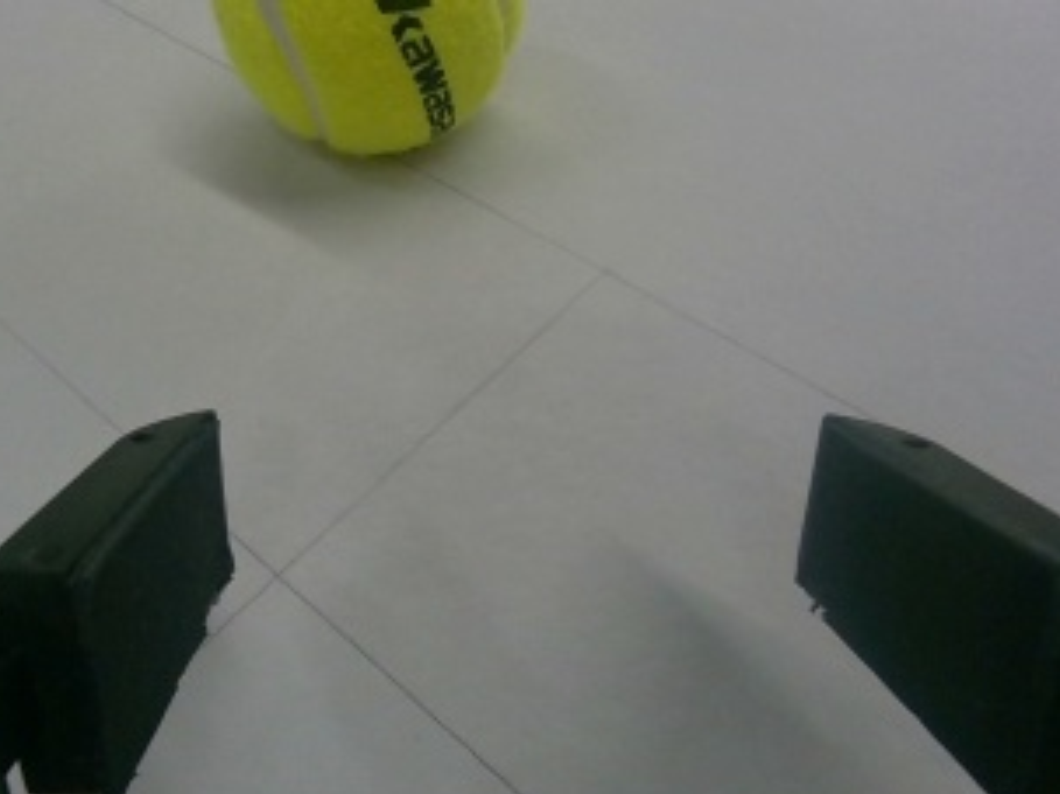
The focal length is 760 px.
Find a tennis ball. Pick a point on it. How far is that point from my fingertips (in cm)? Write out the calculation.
Where the fingertips would meet: at (503, 463), depth: about 11.2 cm
Tennis ball: at (369, 71), depth: about 14.8 cm
Forward = object depth - fingertip depth = 14.8 - 11.2 = 3.6 cm
Right of the fingertips: about -2.3 cm
Down from the fingertips: about -7.4 cm
Total distance = sqrt(forward^2 + right^2 + down^2) = sqrt(3.6^2 + (-2.3)^2 + (-7.4)^2) = 8.5 cm
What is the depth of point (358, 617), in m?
0.118
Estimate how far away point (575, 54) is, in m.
0.214
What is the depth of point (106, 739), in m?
0.066
